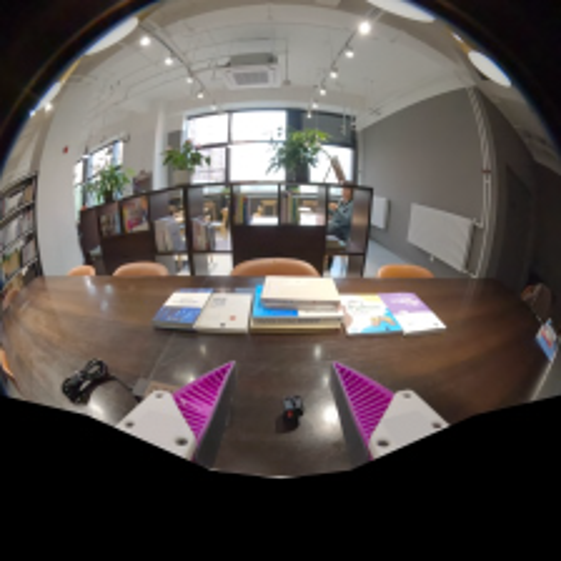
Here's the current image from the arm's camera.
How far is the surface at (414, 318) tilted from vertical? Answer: Roughly 88 degrees.
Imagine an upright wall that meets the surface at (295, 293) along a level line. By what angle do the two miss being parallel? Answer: Roughly 85 degrees.
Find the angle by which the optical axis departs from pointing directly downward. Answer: Roughly 65 degrees.
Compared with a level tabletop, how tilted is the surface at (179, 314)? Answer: Roughly 2 degrees.
